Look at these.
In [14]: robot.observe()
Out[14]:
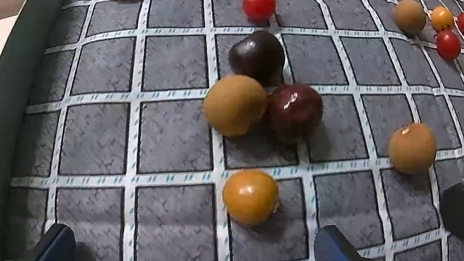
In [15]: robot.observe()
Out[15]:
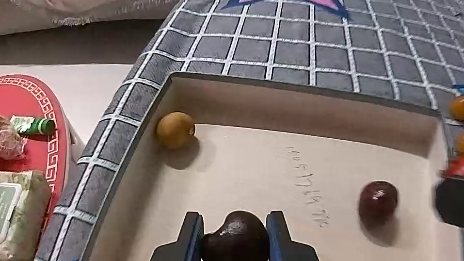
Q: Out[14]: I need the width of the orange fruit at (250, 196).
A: 0.02 metres.
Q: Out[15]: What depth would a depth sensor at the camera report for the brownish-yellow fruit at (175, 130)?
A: 0.20 metres.
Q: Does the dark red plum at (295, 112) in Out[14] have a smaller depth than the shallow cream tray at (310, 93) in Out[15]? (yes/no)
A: Yes.
